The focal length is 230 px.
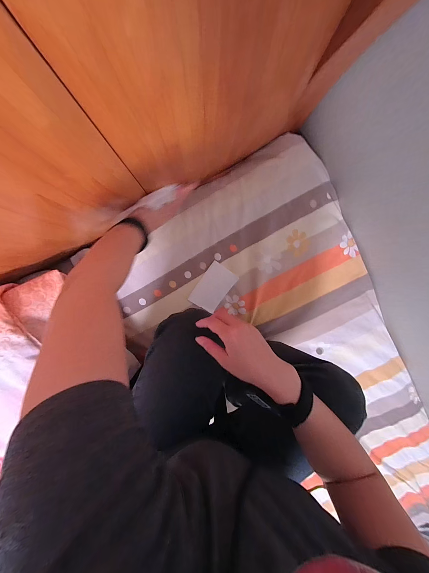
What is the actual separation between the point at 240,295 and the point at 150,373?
13.47 inches

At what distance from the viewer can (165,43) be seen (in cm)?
19.7

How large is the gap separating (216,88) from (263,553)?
0.437 meters

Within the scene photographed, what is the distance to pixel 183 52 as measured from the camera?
211mm

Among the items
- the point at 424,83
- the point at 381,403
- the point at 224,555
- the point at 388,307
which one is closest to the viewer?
the point at 224,555

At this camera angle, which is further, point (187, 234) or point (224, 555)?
point (187, 234)

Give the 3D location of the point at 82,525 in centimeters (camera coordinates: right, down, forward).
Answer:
(-7.5, 13.5, 13.2)

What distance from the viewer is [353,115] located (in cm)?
47.3

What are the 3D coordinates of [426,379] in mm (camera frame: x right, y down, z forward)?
(645, 284, 706)

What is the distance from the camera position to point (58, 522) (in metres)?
0.129

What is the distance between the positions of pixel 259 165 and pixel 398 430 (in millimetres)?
946

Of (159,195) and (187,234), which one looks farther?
(187,234)

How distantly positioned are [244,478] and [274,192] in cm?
58.4

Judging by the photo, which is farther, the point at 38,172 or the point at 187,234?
the point at 187,234

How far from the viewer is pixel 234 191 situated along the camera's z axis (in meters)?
0.591

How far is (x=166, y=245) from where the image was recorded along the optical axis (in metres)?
0.622

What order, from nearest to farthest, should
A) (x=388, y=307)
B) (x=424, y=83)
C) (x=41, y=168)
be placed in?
(x=41, y=168) < (x=424, y=83) < (x=388, y=307)

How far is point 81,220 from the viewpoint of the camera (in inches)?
17.01

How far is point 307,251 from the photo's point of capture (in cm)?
65.5

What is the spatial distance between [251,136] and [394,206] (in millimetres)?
342

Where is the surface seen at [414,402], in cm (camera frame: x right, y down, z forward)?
(64.5, 37.3, 75.0)

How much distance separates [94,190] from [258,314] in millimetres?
534

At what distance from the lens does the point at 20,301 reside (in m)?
0.448
